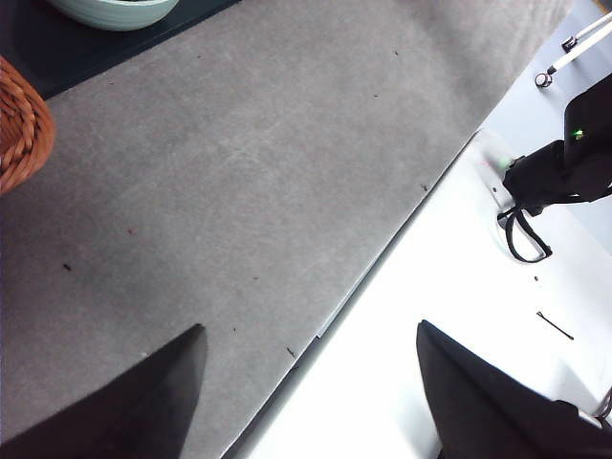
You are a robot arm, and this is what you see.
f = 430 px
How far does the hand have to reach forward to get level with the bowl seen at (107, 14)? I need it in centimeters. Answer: around 21 cm
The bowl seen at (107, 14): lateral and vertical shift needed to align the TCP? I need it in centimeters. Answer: left by 13 cm, then up by 10 cm
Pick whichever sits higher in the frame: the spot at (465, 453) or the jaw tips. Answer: the jaw tips
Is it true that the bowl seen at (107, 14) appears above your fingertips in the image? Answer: yes
